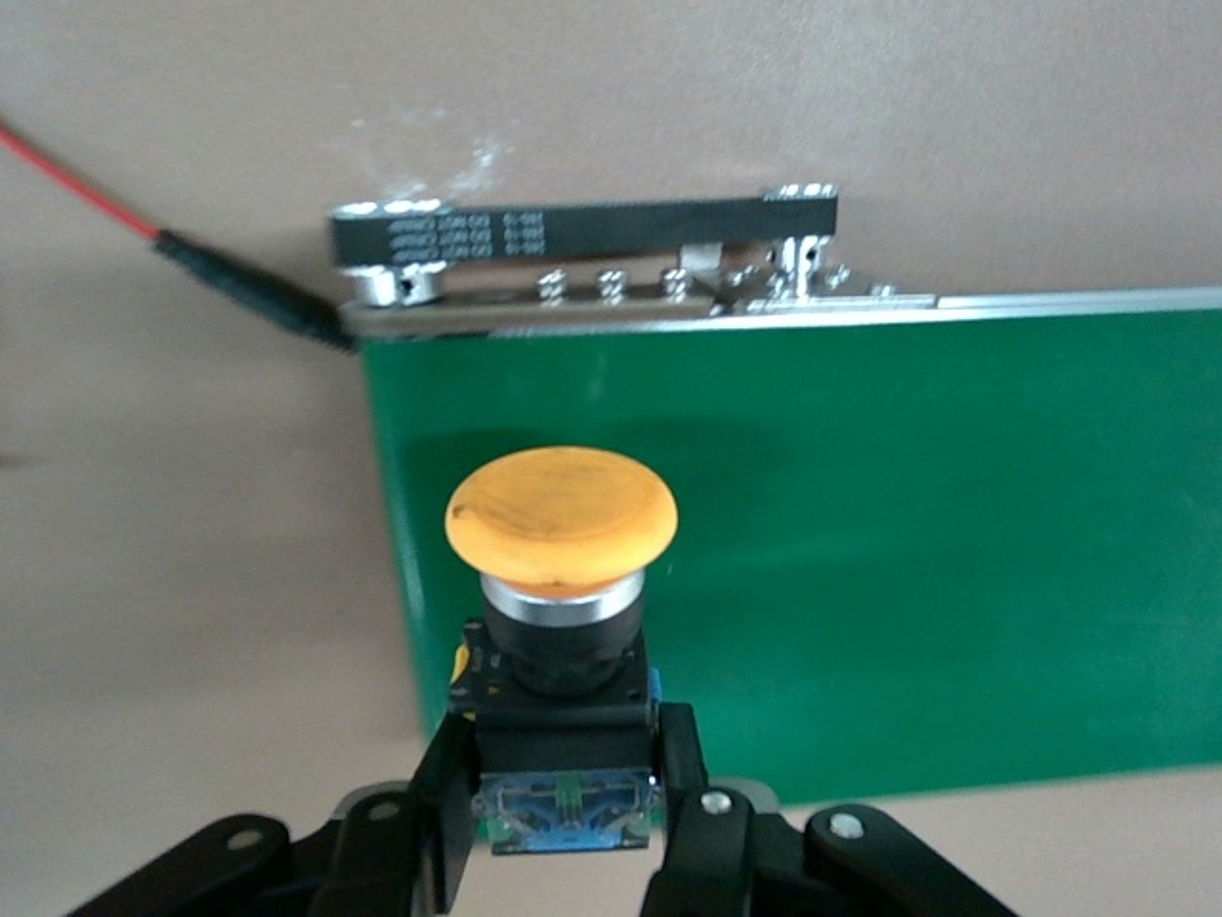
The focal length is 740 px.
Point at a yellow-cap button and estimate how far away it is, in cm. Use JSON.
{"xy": [558, 520], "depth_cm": 12.3}
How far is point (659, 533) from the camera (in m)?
0.125
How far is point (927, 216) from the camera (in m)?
0.230
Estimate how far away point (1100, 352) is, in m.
0.175
